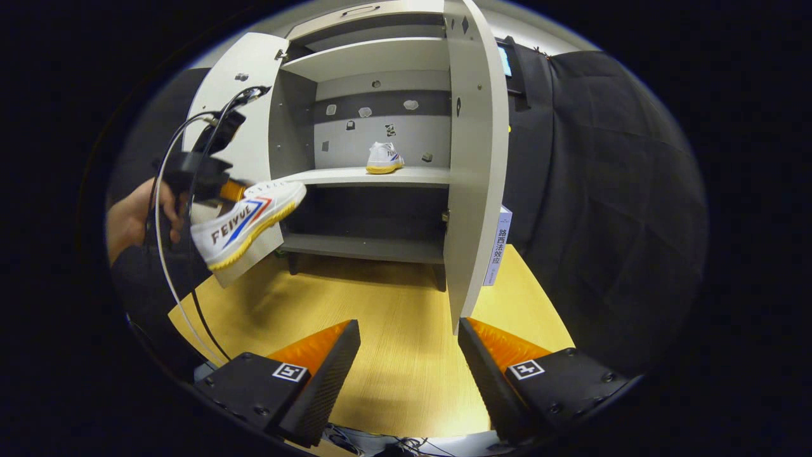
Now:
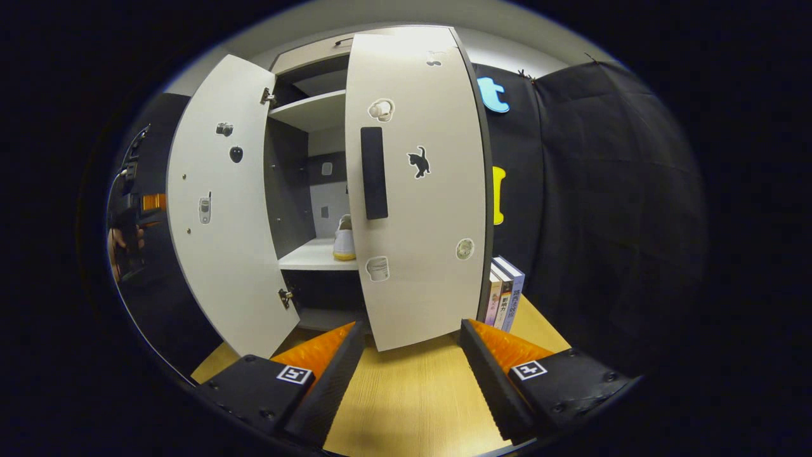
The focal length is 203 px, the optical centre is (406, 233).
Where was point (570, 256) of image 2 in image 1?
[572, 222]
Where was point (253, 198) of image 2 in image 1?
[258, 128]
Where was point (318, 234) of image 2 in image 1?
[317, 165]
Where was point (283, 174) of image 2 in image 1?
[289, 112]
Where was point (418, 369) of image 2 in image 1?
[389, 304]
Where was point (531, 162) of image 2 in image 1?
[540, 123]
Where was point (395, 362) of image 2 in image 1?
[369, 294]
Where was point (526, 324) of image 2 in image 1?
[514, 278]
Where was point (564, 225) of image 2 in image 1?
[570, 188]
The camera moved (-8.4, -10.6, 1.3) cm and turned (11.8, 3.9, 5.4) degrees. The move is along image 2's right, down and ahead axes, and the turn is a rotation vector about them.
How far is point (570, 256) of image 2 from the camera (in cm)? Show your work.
Match in image 1: (572, 222)
Lens distortion: too large to triangulate
Estimated depth ≈ 74.3 cm
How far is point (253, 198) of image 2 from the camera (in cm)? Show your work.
Match in image 1: (258, 128)
Lens distortion: too large to triangulate
Estimated depth ≈ 34.6 cm
